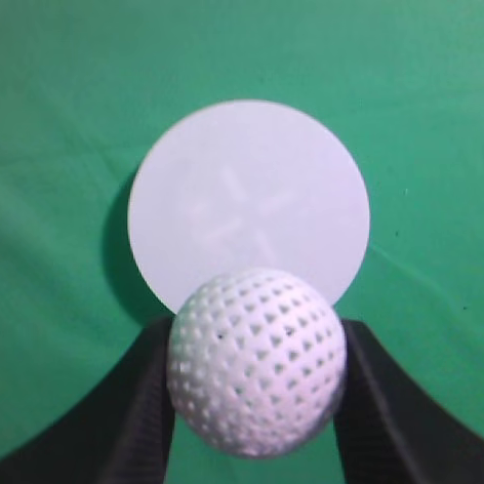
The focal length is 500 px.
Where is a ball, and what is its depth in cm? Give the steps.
Pixel: (255, 371)
Edge pixels: (256, 269), (256, 457)
Span in the image = 457 − 269 = 188 px
Physical span ≈ 3.6 cm
Distance from the camera = focal length × physical span ÷ span in the image = 500 × 3.6 ÷ 188 = 9.6 cm
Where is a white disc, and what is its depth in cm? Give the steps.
Pixel: (248, 185)
Edge pixels: (129, 210), (367, 197)
Span in the image = √((367 − 129)² + (210 − 197)²) = 238 px
Physical span ≈ 11.8 cm
Distance from the camera = focal length × physical span ÷ span in the image = 500 × 11.8 ÷ 238 = 24.8 cm
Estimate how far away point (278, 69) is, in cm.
26.6
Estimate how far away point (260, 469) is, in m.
0.240
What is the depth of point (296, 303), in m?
0.099
